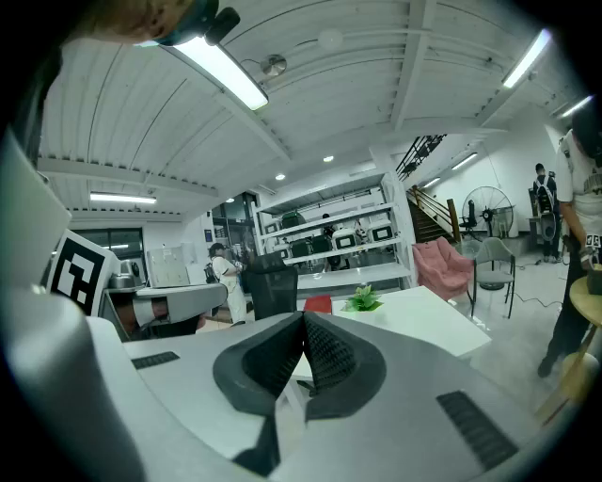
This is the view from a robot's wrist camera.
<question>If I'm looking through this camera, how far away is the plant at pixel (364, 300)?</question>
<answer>Close to 0.56 m.</answer>
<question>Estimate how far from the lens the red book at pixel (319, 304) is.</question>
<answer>The red book at pixel (319, 304) sits about 0.86 m away.</answer>
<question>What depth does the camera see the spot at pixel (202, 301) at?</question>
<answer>I'd estimate 0.13 m.</answer>
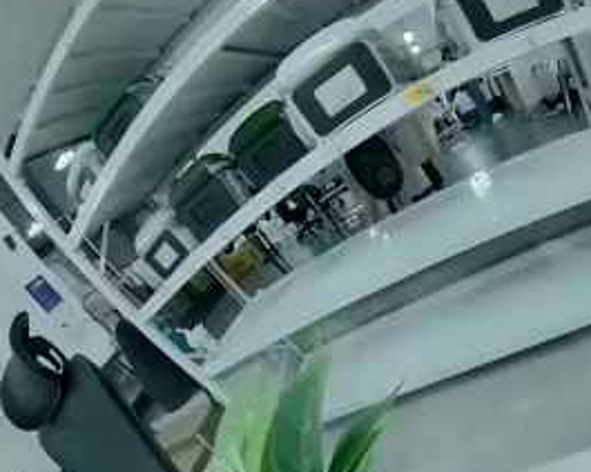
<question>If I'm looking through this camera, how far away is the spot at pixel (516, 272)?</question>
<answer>Close to 1.29 m.</answer>
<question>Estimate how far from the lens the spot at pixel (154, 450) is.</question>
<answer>The spot at pixel (154, 450) sits about 0.54 m away.</answer>
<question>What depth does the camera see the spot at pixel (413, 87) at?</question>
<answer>I'd estimate 0.80 m.</answer>
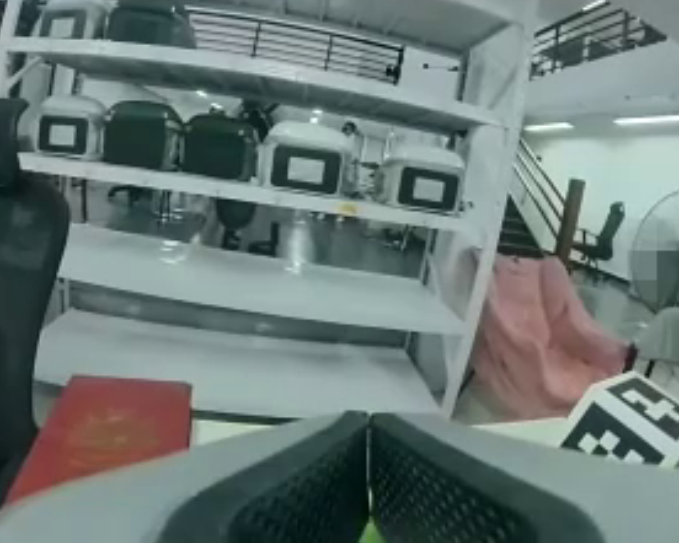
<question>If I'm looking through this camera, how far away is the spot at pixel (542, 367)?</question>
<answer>Close to 1.35 m.</answer>
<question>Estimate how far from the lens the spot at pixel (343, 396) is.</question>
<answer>The spot at pixel (343, 396) sits about 1.64 m away.</answer>
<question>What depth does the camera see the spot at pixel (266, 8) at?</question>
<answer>I'd estimate 1.52 m.</answer>
